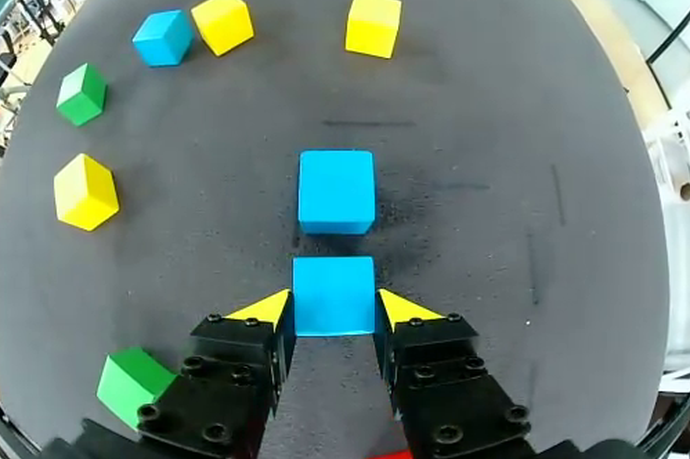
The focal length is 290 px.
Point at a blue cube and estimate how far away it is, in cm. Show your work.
Position in the image: (335, 295)
Opposite edges: (293, 297), (375, 296)
Span in the image = sqrt((375 - 293)^2 + (297 - 296)^2) = 82 px
Actual span ≈ 3.0 cm
Depth = focal length * actual span / span in the image = 290 * 3.0 / 82 = 10.6 cm
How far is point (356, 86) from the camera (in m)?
0.168
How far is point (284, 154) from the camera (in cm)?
15.2
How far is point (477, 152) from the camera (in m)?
0.158
